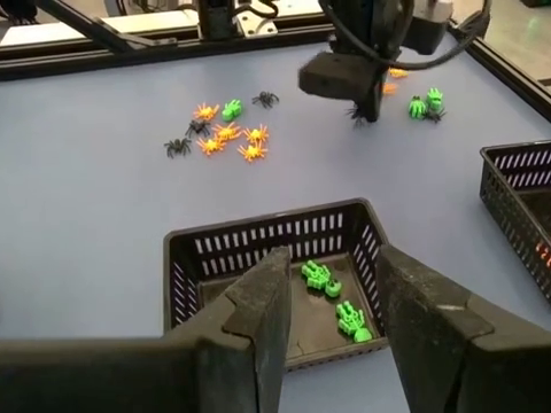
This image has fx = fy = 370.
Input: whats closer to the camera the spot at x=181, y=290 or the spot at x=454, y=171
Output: The spot at x=181, y=290.
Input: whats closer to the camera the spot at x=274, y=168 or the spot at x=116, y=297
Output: The spot at x=116, y=297.
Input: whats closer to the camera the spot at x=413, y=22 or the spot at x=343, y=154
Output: The spot at x=413, y=22.
